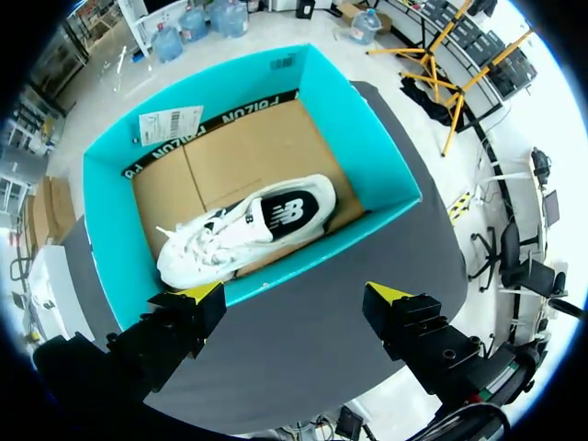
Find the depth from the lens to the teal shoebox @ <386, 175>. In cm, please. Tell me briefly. Around 23.7 centimetres.
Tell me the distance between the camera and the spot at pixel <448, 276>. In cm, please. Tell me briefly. 35.8 centimetres.
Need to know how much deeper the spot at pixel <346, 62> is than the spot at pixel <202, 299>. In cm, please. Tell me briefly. Around 127.7 centimetres deeper.
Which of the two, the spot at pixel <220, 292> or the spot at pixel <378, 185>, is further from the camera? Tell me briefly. The spot at pixel <378, 185> lies farther out.
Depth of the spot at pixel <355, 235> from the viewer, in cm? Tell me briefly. It's about 20.0 centimetres away.
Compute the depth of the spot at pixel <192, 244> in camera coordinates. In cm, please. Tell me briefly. The depth is 22.8 centimetres.
